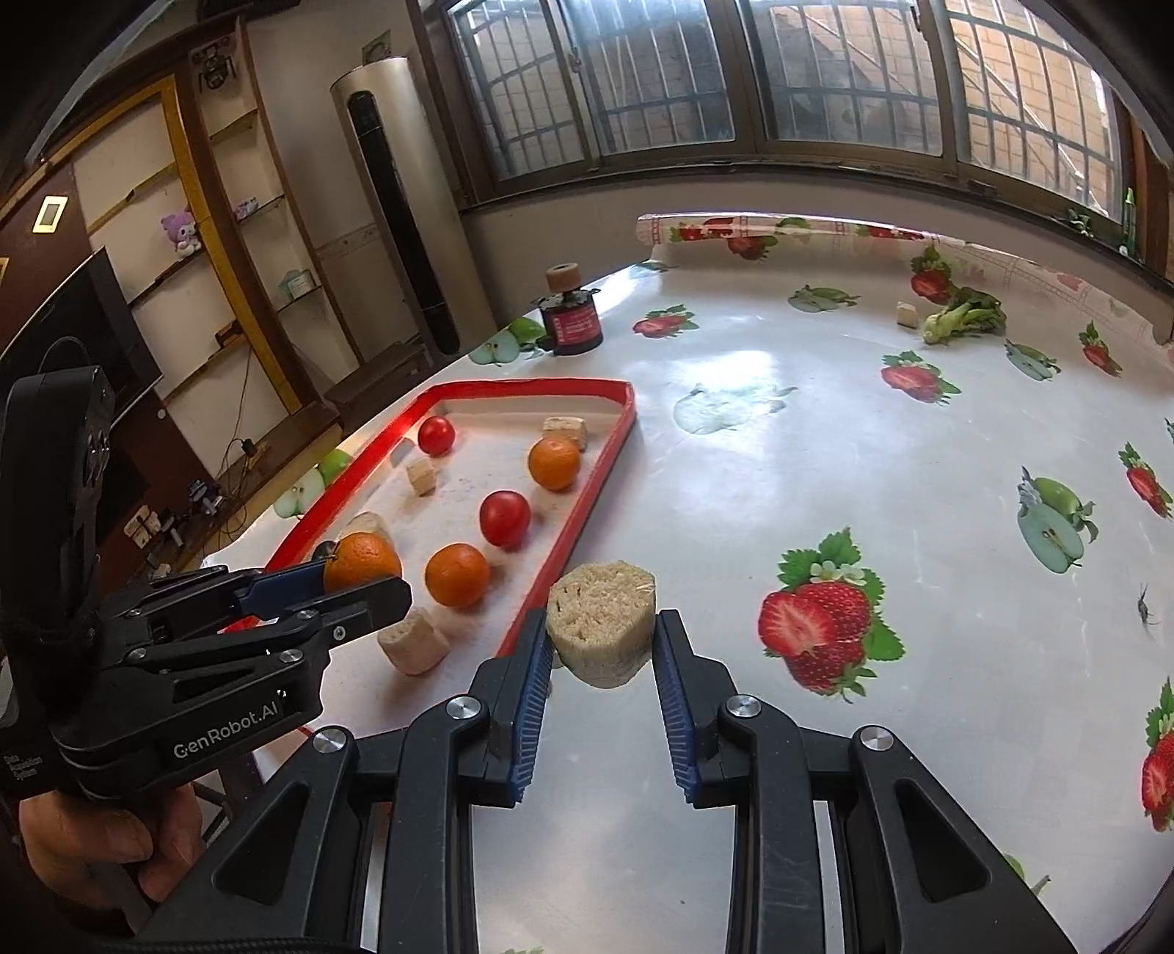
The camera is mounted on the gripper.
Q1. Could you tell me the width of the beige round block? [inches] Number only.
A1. 1.1

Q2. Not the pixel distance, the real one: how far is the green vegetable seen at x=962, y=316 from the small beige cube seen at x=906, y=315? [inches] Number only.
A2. 2.7

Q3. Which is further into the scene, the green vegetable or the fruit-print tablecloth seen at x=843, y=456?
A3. green vegetable

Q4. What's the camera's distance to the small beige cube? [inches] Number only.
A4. 14.3

